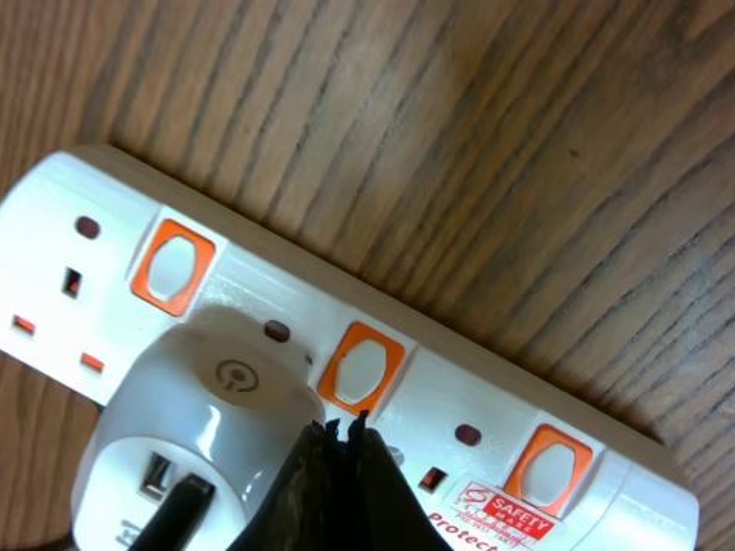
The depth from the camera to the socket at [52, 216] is 12.3 cm.
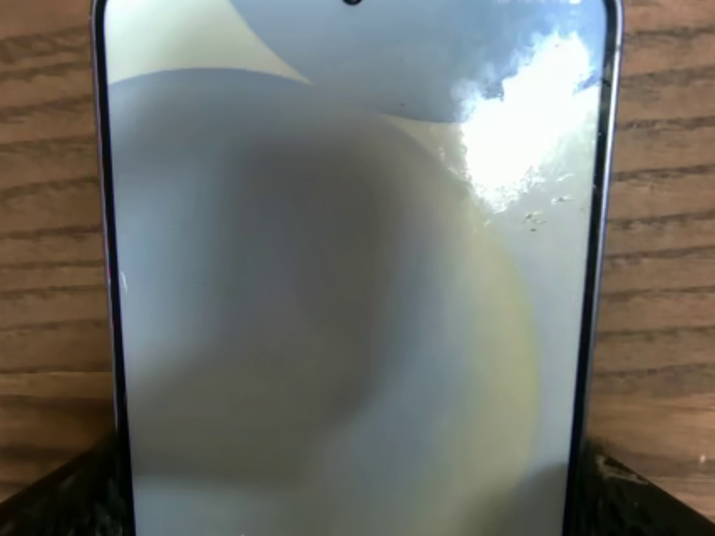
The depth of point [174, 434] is 8.6 cm.
